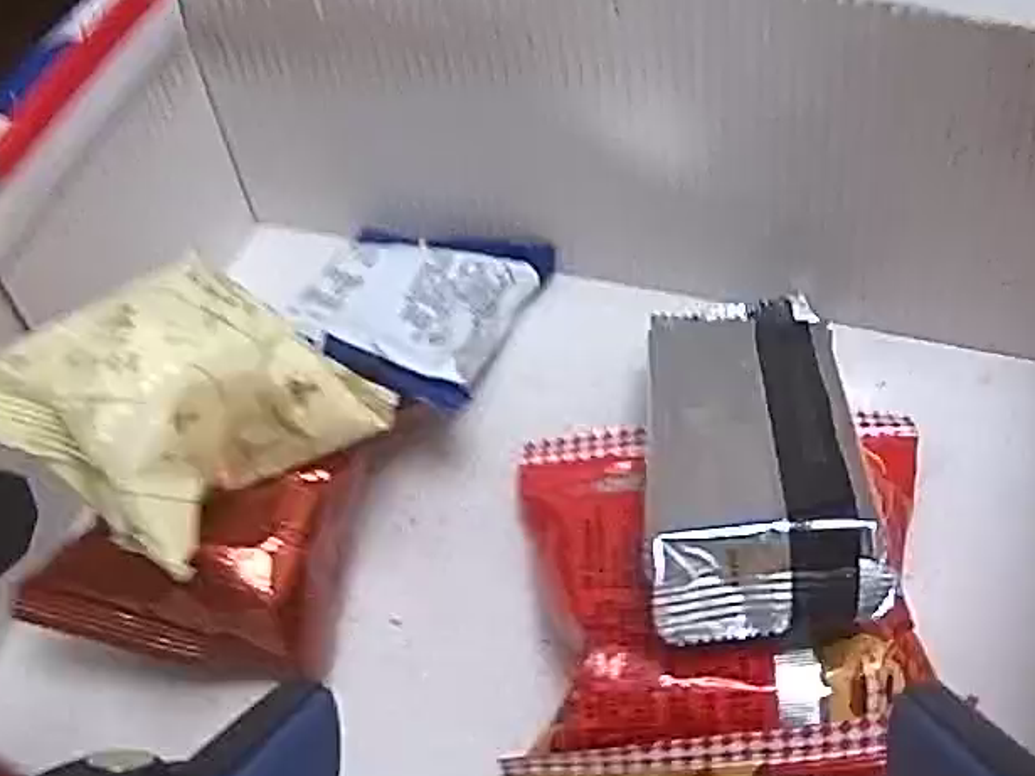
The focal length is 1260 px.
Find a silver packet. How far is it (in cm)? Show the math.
Pixel: (753, 480)
Edges: (644, 489), (865, 469)
Apparent span = √((865 - 644)² + (489 - 469)²) = 222 px
Real span ≈ 4.7 cm
Depth = focal length · real span / apparent span = 1260 · 4.7 / 222 = 26.7 cm
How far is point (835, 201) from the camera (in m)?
0.319
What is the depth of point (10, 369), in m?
0.243
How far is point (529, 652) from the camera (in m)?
0.300
